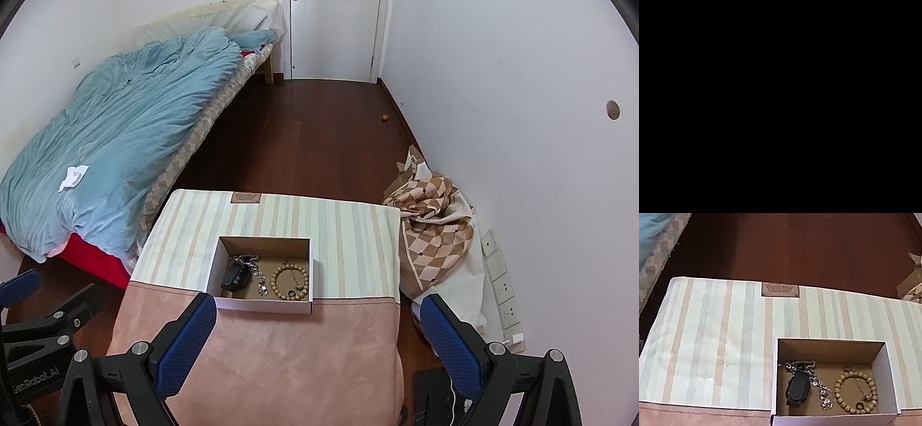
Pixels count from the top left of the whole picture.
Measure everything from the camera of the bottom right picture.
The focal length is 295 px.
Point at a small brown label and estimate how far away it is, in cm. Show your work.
Position in the image: (781, 291)
Edges: (761, 289), (799, 291)
Apparent size = sqrt((799 - 761)^2 + (291 - 289)^2) = 38 px
Real size: about 7.6 cm
Distance from the camera = focal length * real size / apparent size = 295 * 7.6 / 38 = 59.0 cm
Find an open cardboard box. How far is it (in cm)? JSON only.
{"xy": [832, 424], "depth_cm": 39.6}
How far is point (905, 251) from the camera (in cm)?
131.9
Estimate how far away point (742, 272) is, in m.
1.244
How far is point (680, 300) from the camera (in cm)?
57.2
